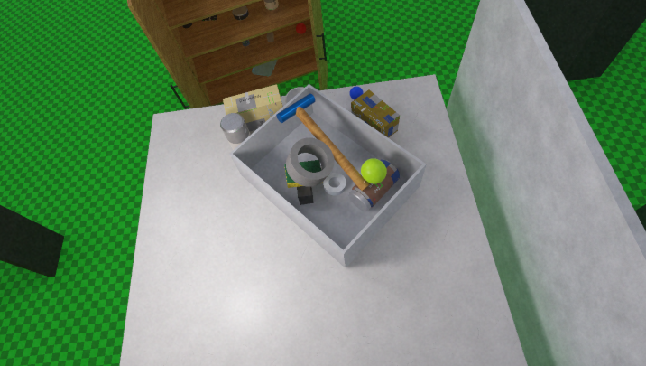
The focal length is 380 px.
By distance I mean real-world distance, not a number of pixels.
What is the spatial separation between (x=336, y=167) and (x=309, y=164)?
0.337 feet

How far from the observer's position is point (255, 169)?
1.106 m

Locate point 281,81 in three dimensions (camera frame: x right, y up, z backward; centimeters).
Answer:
(-26.2, 63.2, -239.6)

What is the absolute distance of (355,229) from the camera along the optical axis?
99.6cm

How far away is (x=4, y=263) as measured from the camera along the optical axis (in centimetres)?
200.7

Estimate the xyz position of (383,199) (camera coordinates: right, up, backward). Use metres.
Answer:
(0.162, -0.043, -1.028)

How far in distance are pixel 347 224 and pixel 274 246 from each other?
198 mm

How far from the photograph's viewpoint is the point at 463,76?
1.186 m

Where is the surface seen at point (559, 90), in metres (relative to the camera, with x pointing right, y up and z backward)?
(0.437, 0.170, -0.715)

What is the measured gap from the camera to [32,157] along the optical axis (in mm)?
2312

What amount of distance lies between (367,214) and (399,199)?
108mm

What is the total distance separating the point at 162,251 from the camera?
101.8 cm

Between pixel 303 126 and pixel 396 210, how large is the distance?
38.3 cm

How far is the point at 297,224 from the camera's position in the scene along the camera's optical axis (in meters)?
1.010

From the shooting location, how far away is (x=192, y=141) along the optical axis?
3.854ft

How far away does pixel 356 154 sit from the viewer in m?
1.098

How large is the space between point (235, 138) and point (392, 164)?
0.432 metres

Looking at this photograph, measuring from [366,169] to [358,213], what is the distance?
5.79 inches
